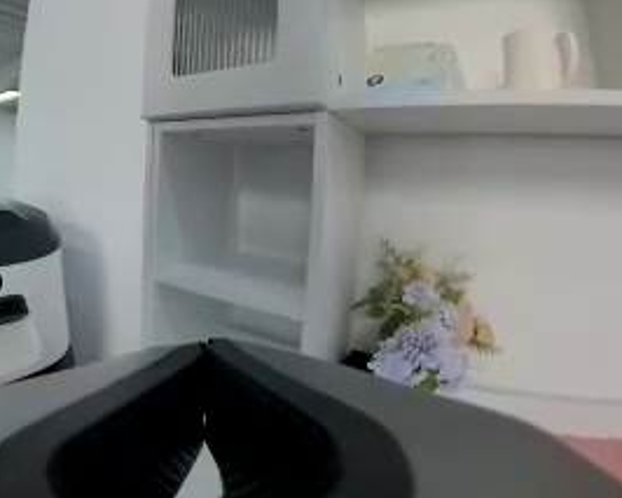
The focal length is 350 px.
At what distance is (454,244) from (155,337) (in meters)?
0.512

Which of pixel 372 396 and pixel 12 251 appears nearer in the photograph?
pixel 372 396

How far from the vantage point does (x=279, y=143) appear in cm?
64.1

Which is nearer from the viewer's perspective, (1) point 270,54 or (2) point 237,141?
(1) point 270,54

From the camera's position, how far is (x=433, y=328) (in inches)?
17.65

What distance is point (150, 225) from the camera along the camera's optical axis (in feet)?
1.684

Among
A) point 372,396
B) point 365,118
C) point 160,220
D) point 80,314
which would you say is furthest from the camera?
point 80,314

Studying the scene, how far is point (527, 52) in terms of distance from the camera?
36.7cm

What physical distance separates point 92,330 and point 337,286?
867 mm

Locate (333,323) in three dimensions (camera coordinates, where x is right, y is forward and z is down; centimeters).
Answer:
(3.3, 52.2, 10.7)

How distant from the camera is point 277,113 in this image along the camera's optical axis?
413 millimetres

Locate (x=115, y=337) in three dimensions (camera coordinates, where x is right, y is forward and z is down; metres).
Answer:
(-0.548, 0.930, 0.280)

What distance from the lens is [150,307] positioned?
1.762 feet

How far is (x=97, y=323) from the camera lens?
0.957 metres

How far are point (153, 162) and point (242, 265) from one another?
0.246m

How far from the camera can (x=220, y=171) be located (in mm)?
647

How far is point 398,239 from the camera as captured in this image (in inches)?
24.46

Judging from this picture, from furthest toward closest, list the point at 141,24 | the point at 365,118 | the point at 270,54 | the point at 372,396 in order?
1. the point at 141,24
2. the point at 365,118
3. the point at 270,54
4. the point at 372,396

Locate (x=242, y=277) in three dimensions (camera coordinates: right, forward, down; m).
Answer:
(-0.108, 0.565, 0.047)

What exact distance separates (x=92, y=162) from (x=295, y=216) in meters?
0.654

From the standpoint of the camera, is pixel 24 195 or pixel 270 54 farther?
pixel 24 195

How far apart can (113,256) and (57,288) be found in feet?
0.619

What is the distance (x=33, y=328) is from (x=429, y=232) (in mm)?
851
